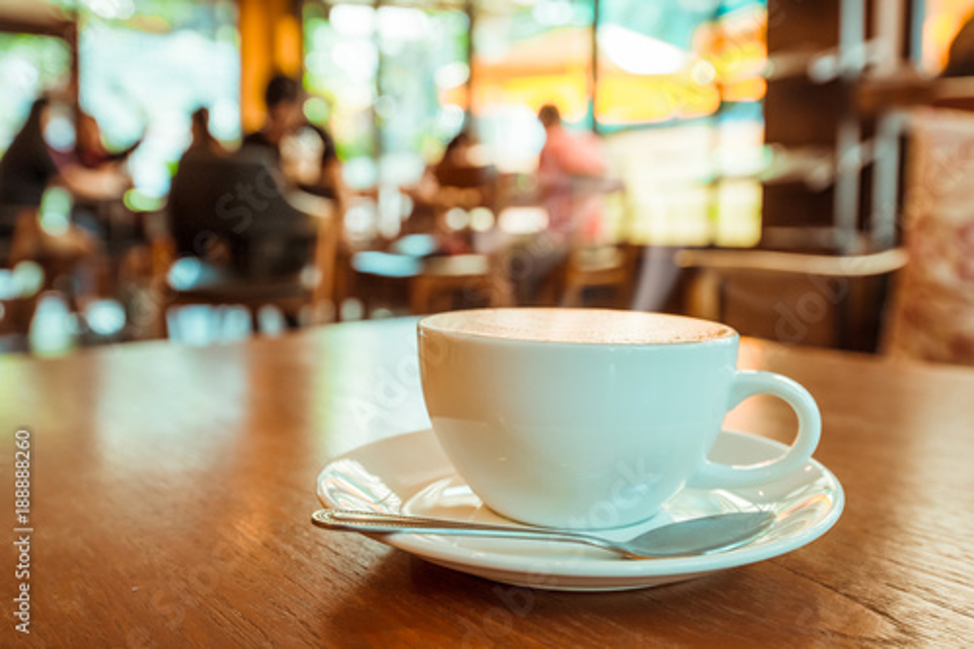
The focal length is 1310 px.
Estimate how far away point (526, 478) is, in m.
0.38
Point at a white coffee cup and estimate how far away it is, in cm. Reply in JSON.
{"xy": [591, 410], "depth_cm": 36.6}
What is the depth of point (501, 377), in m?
0.37
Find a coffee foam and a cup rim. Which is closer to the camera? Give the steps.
Coffee foam: at (577, 324), depth ≈ 41.2 cm
Cup rim: at (538, 342), depth ≈ 36.4 cm
Depths: 36.4 < 41.2
Answer: cup rim
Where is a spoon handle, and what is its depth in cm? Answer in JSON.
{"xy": [437, 525], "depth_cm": 35.9}
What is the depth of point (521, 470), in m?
0.38
